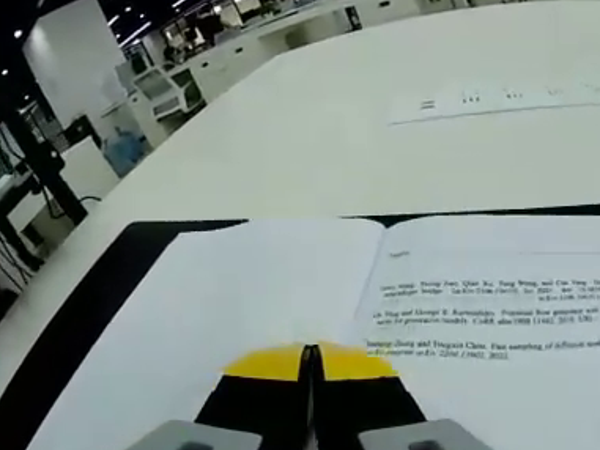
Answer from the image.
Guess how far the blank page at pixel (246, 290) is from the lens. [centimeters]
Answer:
Roughly 18 cm.
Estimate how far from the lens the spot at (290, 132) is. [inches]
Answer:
Approximately 14 in.
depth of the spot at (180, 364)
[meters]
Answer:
Approximately 0.16 m.
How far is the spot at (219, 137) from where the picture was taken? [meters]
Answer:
About 0.44 m from the camera.
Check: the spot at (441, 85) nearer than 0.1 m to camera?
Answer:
Nope.
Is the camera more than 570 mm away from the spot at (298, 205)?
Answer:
Nope.
